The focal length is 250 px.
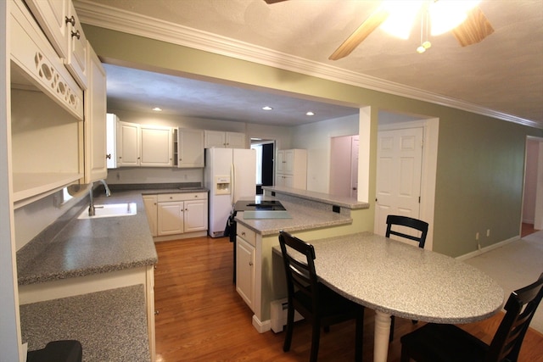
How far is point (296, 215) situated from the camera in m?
2.52

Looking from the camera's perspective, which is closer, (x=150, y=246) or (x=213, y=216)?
(x=150, y=246)

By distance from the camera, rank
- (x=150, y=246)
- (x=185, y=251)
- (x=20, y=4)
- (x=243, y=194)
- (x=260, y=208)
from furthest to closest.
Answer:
(x=243, y=194), (x=185, y=251), (x=260, y=208), (x=150, y=246), (x=20, y=4)

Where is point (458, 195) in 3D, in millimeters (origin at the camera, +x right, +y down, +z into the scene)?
(2684, 207, 3561)

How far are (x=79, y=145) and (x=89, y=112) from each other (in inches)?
7.4

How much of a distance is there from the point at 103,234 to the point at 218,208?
2827mm

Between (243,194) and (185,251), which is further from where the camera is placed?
(243,194)

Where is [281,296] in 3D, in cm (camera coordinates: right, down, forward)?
(9, 102, 219)

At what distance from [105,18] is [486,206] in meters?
5.31

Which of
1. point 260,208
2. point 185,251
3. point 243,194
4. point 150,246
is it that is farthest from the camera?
point 243,194

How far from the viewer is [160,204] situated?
4348mm

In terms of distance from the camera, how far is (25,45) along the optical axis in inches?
23.8

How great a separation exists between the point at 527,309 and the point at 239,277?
80.9 inches

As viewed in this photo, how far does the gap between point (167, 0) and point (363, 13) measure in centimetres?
114

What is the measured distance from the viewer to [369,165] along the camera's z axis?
2635mm

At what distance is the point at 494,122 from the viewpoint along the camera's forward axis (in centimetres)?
395

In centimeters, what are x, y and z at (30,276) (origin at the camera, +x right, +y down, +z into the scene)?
(-107, 43, 110)

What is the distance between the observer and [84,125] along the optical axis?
1.26 meters

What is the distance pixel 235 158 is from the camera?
15.4 ft

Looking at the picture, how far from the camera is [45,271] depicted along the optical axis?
1.15m

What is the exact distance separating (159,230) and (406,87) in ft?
13.9

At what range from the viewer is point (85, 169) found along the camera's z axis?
127 centimetres

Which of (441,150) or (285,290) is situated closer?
(285,290)
